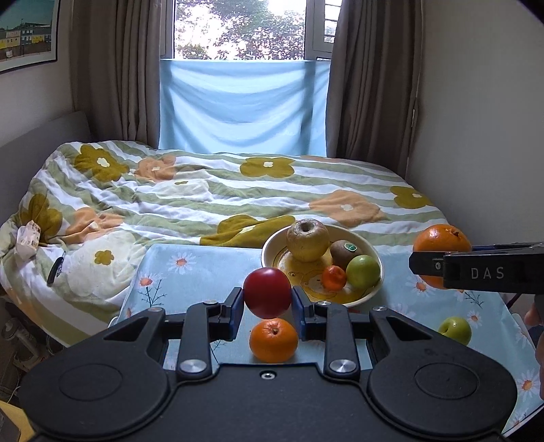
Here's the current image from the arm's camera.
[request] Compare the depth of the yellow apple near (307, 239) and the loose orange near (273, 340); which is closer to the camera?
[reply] loose orange
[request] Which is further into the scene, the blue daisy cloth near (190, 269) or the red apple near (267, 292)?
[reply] blue daisy cloth
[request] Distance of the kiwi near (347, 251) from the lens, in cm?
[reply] 40.4
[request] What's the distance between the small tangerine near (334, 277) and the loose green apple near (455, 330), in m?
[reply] 0.204
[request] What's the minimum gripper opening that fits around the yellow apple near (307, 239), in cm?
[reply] 7.1
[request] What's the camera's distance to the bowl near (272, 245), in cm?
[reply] 43.6
